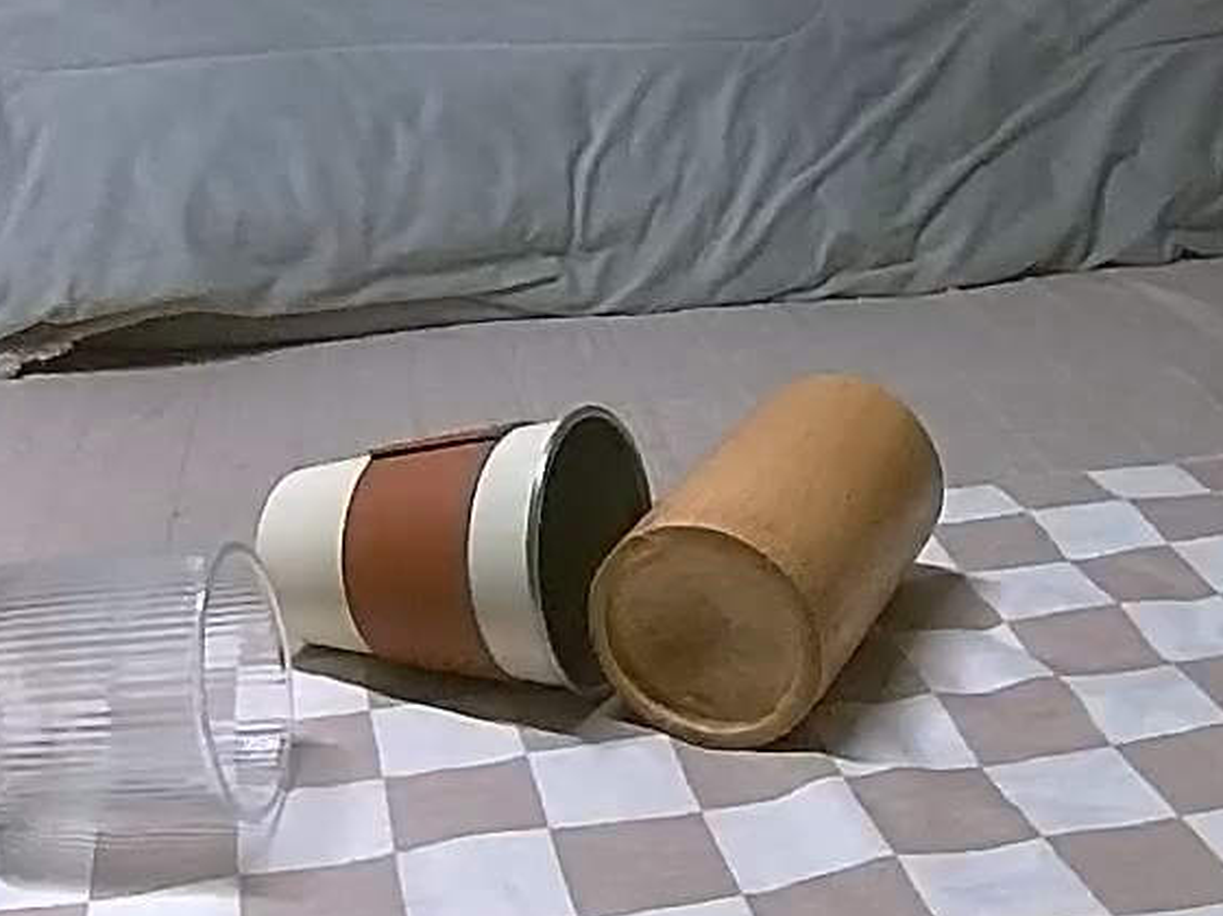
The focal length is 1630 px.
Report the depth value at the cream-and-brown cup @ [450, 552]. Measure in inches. 17.3 inches
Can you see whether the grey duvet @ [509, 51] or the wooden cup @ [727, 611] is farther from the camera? The grey duvet
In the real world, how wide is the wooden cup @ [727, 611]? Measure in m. 0.063 meters
